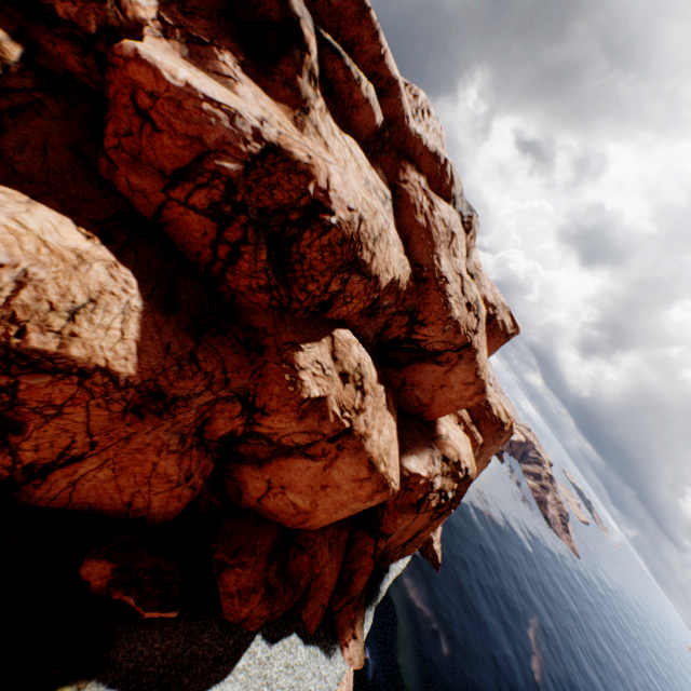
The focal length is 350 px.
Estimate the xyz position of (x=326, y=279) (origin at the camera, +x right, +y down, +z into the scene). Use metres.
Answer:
(-1.12, -3.92, 20.42)

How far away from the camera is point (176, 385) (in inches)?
687

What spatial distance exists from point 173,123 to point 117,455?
641 inches

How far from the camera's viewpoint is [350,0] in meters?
25.4

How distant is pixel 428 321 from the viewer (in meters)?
29.7

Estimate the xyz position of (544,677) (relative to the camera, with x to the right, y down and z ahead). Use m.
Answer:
(32.52, 54.20, 56.41)

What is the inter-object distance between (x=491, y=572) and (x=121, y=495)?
68489 mm

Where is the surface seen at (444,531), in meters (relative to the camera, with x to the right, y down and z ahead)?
(16.80, 31.67, 58.75)

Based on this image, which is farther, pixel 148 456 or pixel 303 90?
pixel 303 90

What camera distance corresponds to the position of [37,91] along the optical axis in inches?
602

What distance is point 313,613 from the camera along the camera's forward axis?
27.3m

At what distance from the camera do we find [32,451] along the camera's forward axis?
1501 cm

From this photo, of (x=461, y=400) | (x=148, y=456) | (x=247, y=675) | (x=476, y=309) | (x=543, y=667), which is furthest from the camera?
(x=543, y=667)

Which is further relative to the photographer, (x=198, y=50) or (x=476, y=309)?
(x=476, y=309)

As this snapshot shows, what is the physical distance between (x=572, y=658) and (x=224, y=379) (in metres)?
95.9

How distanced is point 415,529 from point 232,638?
1898 cm

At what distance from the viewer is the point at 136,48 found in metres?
15.0

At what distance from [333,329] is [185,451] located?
11660 millimetres

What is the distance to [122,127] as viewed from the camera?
16312 millimetres

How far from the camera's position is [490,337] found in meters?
40.3

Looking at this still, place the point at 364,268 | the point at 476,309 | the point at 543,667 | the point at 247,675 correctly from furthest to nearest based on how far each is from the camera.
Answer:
the point at 543,667
the point at 476,309
the point at 247,675
the point at 364,268

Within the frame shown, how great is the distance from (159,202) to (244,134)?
542cm

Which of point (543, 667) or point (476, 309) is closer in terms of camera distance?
point (476, 309)
